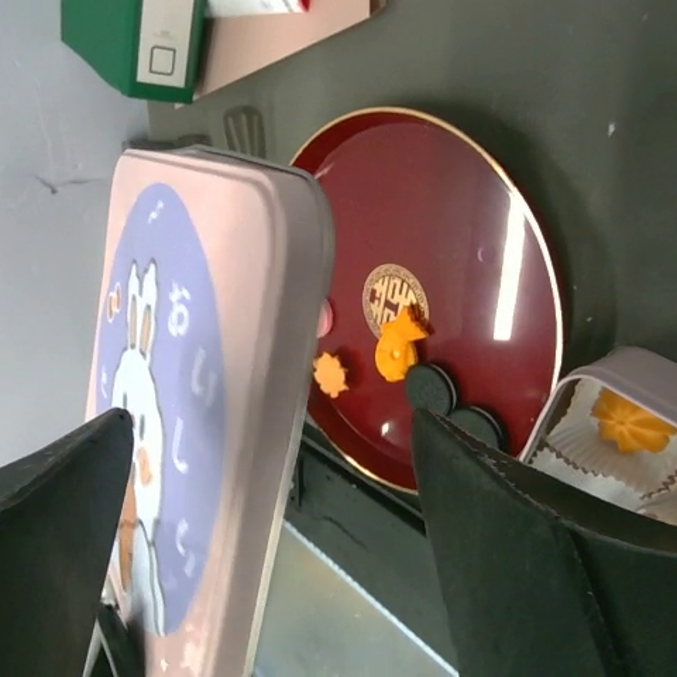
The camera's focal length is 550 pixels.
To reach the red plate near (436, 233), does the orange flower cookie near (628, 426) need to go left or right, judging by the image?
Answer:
left
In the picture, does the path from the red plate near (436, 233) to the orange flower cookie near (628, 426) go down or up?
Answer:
down
